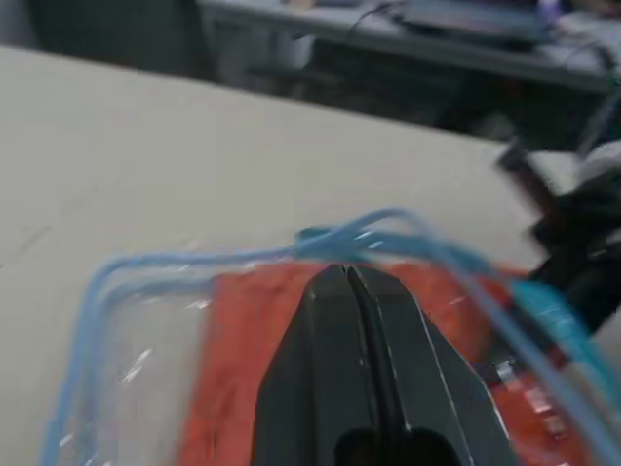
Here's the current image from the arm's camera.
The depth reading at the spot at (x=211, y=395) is 204 millimeters.
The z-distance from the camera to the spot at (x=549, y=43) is 936 millimeters.
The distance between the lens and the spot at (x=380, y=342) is 68 millimeters.
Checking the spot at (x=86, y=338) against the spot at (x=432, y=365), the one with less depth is the spot at (x=432, y=365).
